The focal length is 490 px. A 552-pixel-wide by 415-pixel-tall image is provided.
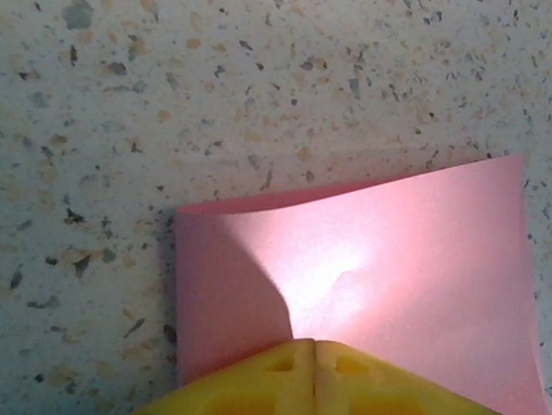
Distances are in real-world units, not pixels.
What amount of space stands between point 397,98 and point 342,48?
18mm

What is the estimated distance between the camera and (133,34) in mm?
82

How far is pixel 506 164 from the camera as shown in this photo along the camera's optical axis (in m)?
0.125

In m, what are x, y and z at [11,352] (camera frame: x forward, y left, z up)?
(0.074, 0.039, -0.021)

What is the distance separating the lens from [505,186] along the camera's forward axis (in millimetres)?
124

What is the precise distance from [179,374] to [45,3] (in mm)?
63

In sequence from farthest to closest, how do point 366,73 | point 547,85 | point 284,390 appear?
point 547,85
point 366,73
point 284,390

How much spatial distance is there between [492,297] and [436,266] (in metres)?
0.023

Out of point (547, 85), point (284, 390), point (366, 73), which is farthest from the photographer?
point (547, 85)

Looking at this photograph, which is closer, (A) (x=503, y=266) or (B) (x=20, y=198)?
(B) (x=20, y=198)

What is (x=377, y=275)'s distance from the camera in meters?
0.102

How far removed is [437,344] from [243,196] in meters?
0.058

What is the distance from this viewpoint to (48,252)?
0.076 m

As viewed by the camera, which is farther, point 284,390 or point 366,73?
point 366,73

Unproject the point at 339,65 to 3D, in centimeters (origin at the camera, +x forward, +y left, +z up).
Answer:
(10.1, -1.4, 3.0)

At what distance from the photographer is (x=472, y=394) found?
0.117 m

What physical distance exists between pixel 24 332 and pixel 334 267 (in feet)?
0.178

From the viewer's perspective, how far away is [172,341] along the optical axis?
8.5cm

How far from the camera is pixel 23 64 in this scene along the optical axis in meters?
0.075

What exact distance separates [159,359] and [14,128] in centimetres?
4.3

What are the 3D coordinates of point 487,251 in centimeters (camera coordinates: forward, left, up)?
(11.9, -5.3, -1.1)

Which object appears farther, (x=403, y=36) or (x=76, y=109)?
(x=403, y=36)

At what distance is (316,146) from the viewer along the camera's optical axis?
0.099m
